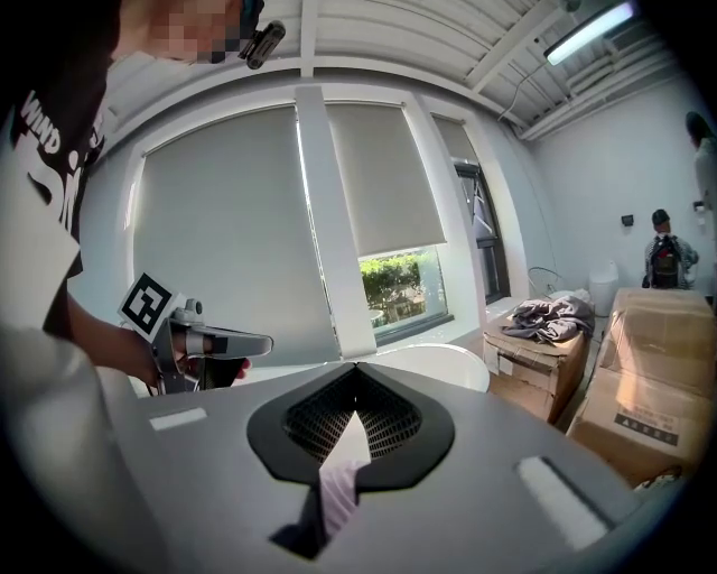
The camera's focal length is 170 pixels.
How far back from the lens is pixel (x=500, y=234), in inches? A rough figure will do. Somewhere near 57 in.
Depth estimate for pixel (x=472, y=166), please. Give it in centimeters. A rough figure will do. I'd say 140 cm.
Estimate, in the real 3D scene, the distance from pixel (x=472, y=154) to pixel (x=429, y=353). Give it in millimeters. roughly 2025 mm
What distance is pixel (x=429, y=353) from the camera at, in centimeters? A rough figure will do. I'd say 86 cm.
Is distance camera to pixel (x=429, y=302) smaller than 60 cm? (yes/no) no
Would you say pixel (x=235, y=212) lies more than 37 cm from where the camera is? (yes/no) yes
